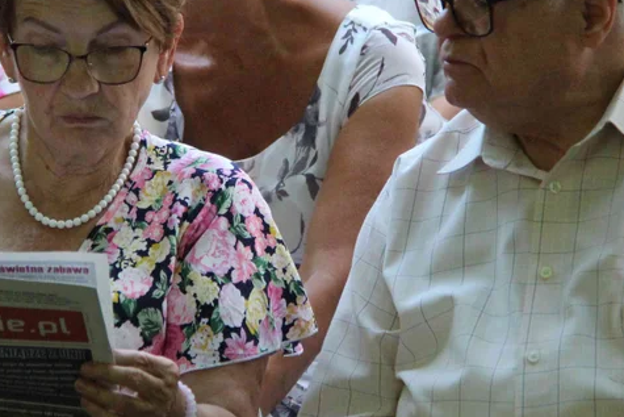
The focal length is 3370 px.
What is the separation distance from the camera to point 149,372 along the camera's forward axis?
4737mm

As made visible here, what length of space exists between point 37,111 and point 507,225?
79cm

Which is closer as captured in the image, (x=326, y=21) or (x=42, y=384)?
(x=42, y=384)

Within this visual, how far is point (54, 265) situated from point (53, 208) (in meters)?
0.93

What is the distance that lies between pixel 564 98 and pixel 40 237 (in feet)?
2.90

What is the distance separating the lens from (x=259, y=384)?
543cm

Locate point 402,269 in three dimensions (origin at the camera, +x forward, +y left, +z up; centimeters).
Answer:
(555, -15, -10)

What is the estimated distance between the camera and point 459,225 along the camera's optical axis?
5.51 meters

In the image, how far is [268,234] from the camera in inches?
217

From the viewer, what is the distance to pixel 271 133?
6.97m

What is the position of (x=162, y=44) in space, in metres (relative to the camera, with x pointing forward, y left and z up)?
(5.54, 0.25, 0.27)

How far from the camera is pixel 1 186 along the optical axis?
5613 mm

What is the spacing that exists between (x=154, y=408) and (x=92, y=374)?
0.64 feet

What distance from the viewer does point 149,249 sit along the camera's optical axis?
542 cm

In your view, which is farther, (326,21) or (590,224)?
(326,21)

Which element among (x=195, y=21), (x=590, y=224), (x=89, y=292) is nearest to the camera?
(x=89, y=292)

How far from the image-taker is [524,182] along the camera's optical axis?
18.0 feet

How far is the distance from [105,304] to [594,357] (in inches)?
40.0

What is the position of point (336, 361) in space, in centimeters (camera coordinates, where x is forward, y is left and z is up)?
(557, -4, -25)

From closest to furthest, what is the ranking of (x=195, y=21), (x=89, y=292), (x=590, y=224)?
(x=89, y=292) < (x=590, y=224) < (x=195, y=21)

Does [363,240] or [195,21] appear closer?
[363,240]

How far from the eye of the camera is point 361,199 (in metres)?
6.64

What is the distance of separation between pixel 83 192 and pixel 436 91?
3.42 meters
